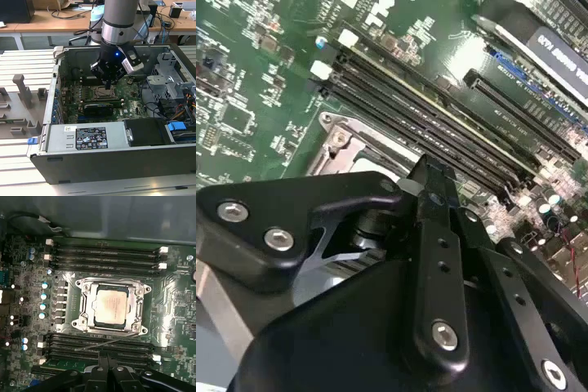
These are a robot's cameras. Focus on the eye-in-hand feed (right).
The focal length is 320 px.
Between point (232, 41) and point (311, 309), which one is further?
point (232, 41)

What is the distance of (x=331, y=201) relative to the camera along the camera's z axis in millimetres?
93

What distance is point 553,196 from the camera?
248 mm

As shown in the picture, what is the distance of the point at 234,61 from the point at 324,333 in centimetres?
18.8

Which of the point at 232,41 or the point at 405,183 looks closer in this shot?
the point at 405,183

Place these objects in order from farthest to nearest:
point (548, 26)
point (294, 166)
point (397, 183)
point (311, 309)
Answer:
point (294, 166), point (548, 26), point (397, 183), point (311, 309)

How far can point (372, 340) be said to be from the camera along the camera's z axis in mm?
65

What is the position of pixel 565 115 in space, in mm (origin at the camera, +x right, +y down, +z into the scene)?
(118, -55, 212)

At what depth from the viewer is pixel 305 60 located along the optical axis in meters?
0.195

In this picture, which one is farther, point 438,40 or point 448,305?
point 438,40

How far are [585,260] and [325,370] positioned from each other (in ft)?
0.848

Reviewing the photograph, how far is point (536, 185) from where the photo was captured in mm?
243

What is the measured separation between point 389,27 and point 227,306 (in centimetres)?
17.0

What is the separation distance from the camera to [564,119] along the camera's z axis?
213 millimetres

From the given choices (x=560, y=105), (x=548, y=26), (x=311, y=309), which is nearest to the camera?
(x=311, y=309)

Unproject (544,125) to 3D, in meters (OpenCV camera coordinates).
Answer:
(0.105, -0.048, 0.216)

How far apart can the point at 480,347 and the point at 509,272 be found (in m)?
0.029

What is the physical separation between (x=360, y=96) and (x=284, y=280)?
15.7cm

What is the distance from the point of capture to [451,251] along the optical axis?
0.092 meters

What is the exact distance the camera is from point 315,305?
0.224 feet

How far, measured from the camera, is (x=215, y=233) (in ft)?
0.223

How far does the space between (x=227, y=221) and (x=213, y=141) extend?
179mm

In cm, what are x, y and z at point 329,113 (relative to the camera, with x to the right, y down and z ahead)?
(-4.0, -5.4, 21.3)
